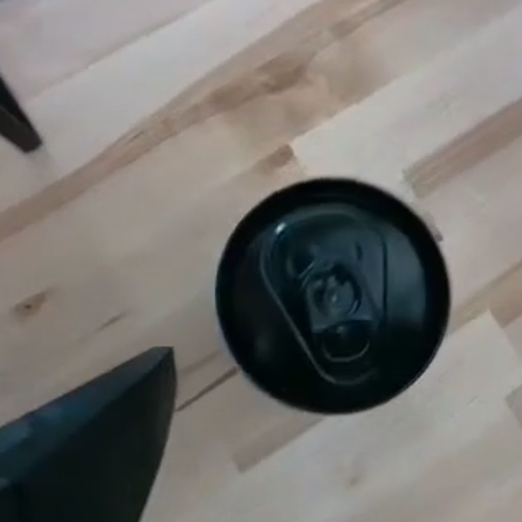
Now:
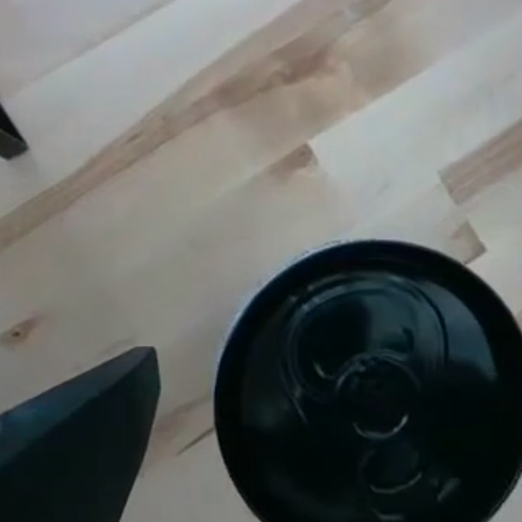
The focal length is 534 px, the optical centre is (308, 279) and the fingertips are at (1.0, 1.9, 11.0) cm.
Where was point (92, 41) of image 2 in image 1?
[103, 53]
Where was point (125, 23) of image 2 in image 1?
[132, 38]
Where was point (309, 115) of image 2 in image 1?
[290, 120]
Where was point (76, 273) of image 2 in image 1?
[84, 253]
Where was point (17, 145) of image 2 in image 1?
[34, 137]
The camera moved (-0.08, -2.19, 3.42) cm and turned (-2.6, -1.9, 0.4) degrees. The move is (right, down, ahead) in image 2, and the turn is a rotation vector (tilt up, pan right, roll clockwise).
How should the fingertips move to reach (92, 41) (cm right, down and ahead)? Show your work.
In image 1: (103, 53)
Lens distortion: small
Without the rotation = (103, 53) rotated by (2.6, 1.9, -0.4) degrees = (117, 28)
Shift in x = 117 - 92 = 25 px
Pixels from centre = 117 - 308 = -191 px
Depth = (focal length * move right - pixels from centre * move ahead) / shift = (534 * (-0.08) - (-191) * 3.42) / 25 = (-42.72 - (-653.22)) / 25 = 610.5 / 25 = 24.4 cm
Right of the camera = (x - centre x) * depth / focal length = (92 - 308) * 24.4 / 534 = -9.9 cm
Down from the camera = (y - centre y) * depth / focal length = (41 - 279) * 24.4 / 534 = -10.9 cm
From the fingertips = (right, down, depth) - fingertips = (-9.9, -10.9, 24.4) - (1.0, 1.9, 11.0) = (-10.9, -12.8, 13.4) cm
Would closing now pinch that exact spot? no
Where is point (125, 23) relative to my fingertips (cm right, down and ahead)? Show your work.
In image 1: (132, 38)
Lens distortion: small
Without the rotation = (132, 38) rotated by (2.6, 1.9, -0.4) degrees = (146, 12)
Shift in x = 146 - 125 = 21 px
Pixels from centre = 146 - 308 = -162 px
Depth = (focal length * move right - pixels from centre * move ahead) / shift = (534 * (-0.08) - (-162) * 3.42) / 21 = (-42.72 - (-554.04)) / 21 = 511.32 / 21 = 24.3 cm
Right of the camera: about -8.4 cm
Down from the camera: about -11.8 cm
From the fingertips = (right, down, depth) - fingertips = (-8.4, -11.8, 24.3) - (1.0, 1.9, 11.0) = (-9.4, -13.7, 13.3) cm
Would closing now pinch that exact spot? no
